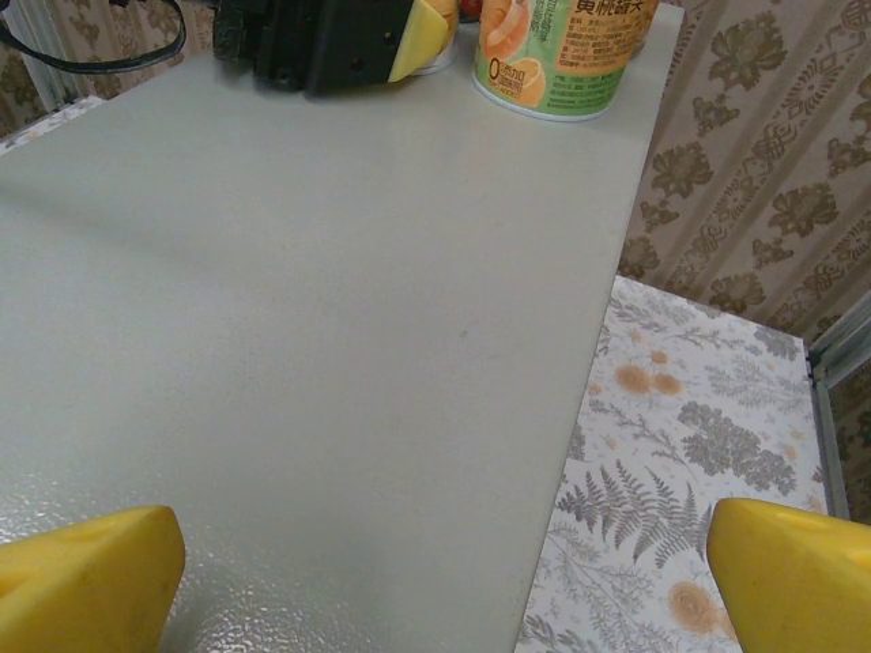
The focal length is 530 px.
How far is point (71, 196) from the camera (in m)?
0.172
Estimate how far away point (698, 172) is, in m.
0.610
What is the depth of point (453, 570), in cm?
11.1
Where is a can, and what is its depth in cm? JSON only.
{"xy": [551, 57], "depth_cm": 22.9}
